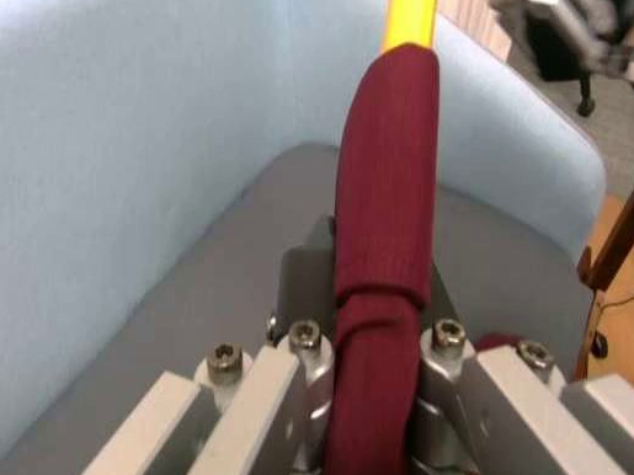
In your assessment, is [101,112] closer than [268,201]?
Yes

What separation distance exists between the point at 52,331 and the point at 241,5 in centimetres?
47.3

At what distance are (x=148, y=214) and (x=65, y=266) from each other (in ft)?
0.43

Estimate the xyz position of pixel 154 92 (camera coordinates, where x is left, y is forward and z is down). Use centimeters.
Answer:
(23.7, 57.3, -15.7)

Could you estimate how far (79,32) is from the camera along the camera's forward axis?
47.1cm

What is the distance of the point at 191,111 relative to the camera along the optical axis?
63.4 cm

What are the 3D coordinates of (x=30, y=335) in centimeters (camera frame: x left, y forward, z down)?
(38.0, 51.2, 9.7)

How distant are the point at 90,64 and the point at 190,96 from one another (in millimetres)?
159

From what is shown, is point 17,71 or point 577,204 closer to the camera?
point 17,71

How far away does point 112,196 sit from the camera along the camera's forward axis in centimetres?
55.8

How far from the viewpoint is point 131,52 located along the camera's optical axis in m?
0.53

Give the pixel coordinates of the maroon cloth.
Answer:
(385, 182)

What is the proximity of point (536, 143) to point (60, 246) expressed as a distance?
68.7 cm

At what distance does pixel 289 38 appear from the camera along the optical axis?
76.1 cm

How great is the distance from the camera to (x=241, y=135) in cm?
74.4

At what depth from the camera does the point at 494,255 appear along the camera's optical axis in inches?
24.77

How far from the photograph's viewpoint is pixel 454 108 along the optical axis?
641 millimetres
